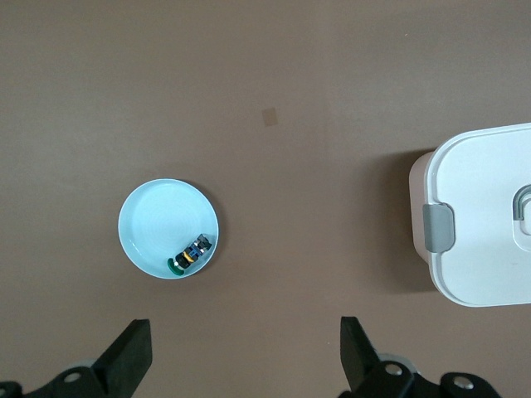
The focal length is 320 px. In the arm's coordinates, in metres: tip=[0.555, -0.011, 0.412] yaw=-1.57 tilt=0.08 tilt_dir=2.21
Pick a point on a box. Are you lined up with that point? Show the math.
Box: at (474, 215)
Going straight down, the gripper lands at: (276, 205)
Offset right in the image ~ 0.261 m
Offset up in the image ~ 0.008 m, after correcting for the viewing angle (in raw pixels, the point is below the landing spot)
Image right, in the arm's axes = (cos(yaw), sin(yaw)) = (cos(-1.57), sin(-1.57)) = (0.001, -1.000)
Image up, in the arm's axes = (-sin(yaw), cos(yaw)) = (1.000, 0.001)
Move = offset right * image right + offset up * image up = 0.261 * (0.001, -1.000) + 0.008 * (1.000, 0.001) = (0.008, -0.261) m
Goal = tip + move = (0.555, -0.011) + (0.008, -0.261) = (0.563, -0.272) m
Distance to move = sqrt(0.008**2 + (-0.261)**2) = 0.261 m
Lined up (within 0.02 m)? 0.261 >= 0.02, so no
